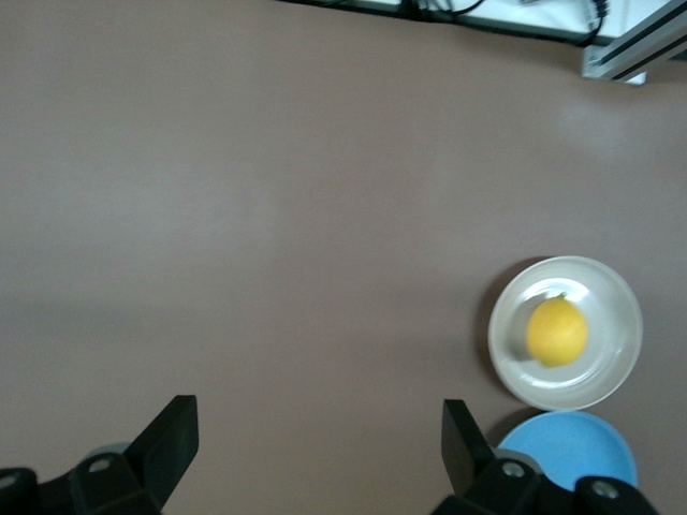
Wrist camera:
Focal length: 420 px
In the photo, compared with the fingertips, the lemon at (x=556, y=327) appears higher.
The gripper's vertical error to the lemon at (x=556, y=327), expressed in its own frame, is 41 millimeters down.
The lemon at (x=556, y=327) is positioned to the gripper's right.
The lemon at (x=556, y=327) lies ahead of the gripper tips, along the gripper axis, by 313 millimeters.
